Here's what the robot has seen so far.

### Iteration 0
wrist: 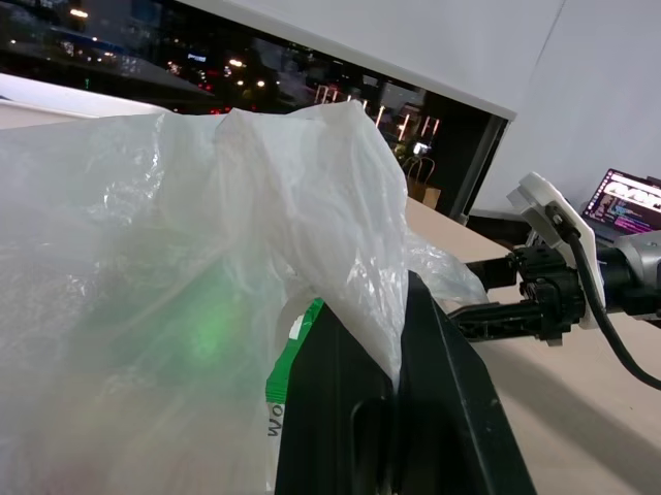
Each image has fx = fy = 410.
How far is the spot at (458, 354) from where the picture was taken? 6.1cm
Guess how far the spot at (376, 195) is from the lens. 6.9cm

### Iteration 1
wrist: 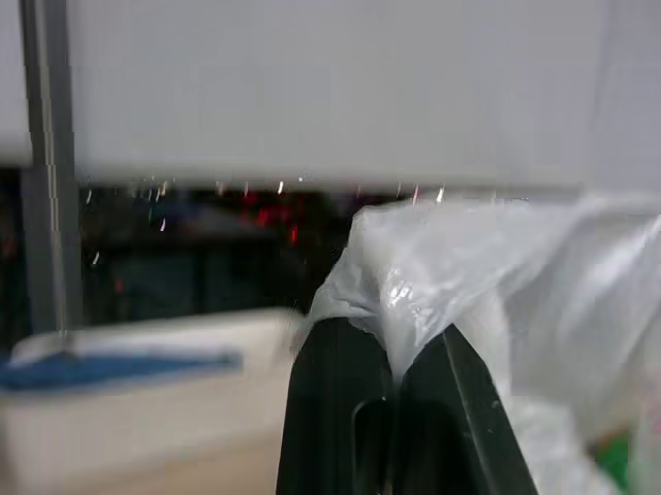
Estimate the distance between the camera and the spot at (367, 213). 8.8cm
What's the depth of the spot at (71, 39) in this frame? 60.7cm
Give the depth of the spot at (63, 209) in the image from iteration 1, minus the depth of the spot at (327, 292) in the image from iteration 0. 54.7cm
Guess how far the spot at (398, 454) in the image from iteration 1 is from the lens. 6.4cm
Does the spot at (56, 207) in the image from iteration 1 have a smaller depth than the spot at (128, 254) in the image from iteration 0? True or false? false
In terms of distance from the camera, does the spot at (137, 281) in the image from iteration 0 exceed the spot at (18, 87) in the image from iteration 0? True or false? false
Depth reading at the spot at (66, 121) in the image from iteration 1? 61.0cm
